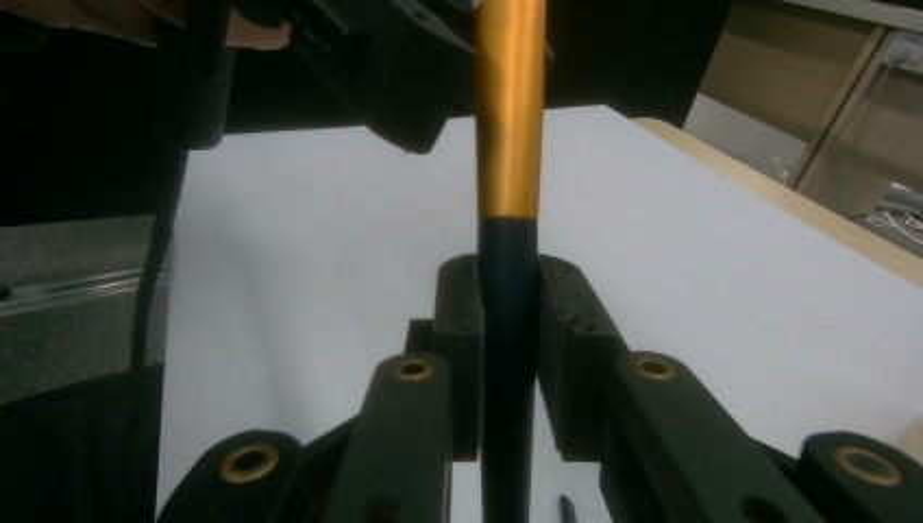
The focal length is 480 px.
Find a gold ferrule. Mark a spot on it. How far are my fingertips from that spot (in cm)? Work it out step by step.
Where the fingertips would meet: pixel (498, 289), depth ≈ 11.2 cm
Gold ferrule: pixel (508, 120), depth ≈ 8.7 cm
Ahead = object depth - fingertip depth = 8.7 - 11.2 = -2.5 cm
Right of the fingertips ≈ 0.0 cm
Down from the fingertips ≈ -3.2 cm
Straight-line distance = √(ahead² + right² + down²) = √((-2.5)² + 0.0² + (-3.2)²) = 4.1 cm
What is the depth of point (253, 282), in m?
0.297
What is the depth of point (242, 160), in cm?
41.2
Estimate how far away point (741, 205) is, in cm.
42.9
